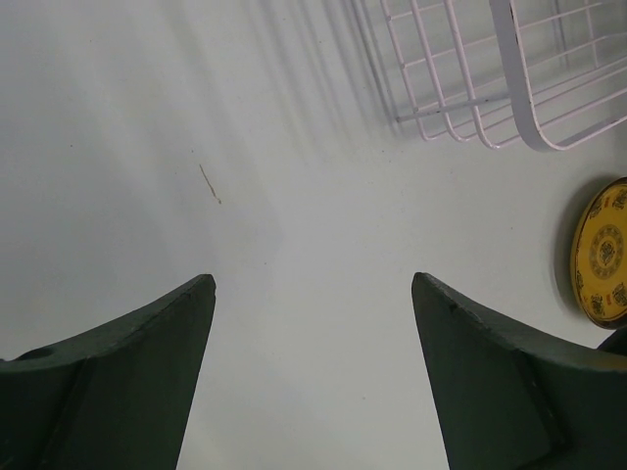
spatial distance pixel <404, 52> to the yellow plate at <600, 253>: 0.291 m.
pixel <404, 52> camera distance: 0.280 m.
the yellow plate at <600, 253> observed depth: 0.389 m.
farther from lens, pixel <529, 271> or pixel <2, 60>: Pixel <529, 271>.
camera depth of pixel <578, 182>: 0.373 m.
